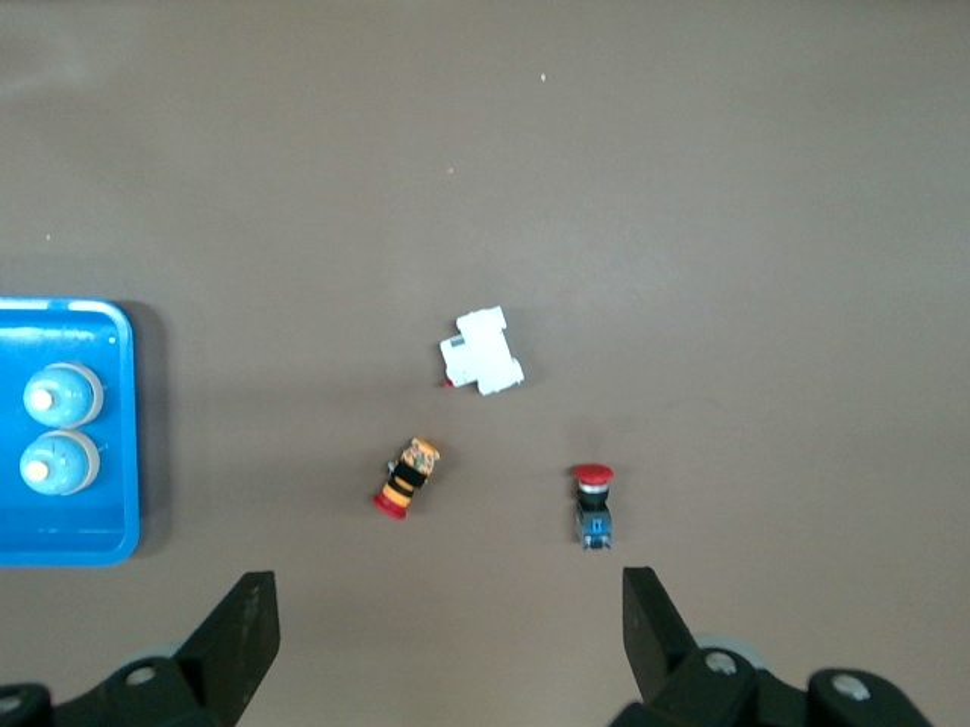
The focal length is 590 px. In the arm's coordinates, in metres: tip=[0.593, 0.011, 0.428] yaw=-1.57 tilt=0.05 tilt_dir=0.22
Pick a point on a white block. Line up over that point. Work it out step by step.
White block: at (485, 353)
Where the gripper would land: (478, 397)
Error right in the image ~ 0.008 m
Error up in the image ~ 0.045 m
Image right, in the arm's axes = (cos(yaw), sin(yaw)) = (cos(-1.57), sin(-1.57)) = (0.001, -1.000)
Image up, in the arm's axes = (-sin(yaw), cos(yaw)) = (1.000, 0.001)
Move = error right * image right + error up * image up = 0.008 * (0.001, -1.000) + 0.045 * (1.000, 0.001) = (0.045, -0.008) m
Target = tip + move = (0.593, 0.011) + (0.045, -0.008) = (0.638, 0.003) m
Distance to move = sqrt(0.045**2 + (-0.008)**2) = 0.046 m
Lined up to begin with (within 0.02 m)? 0.046 >= 0.02, so no
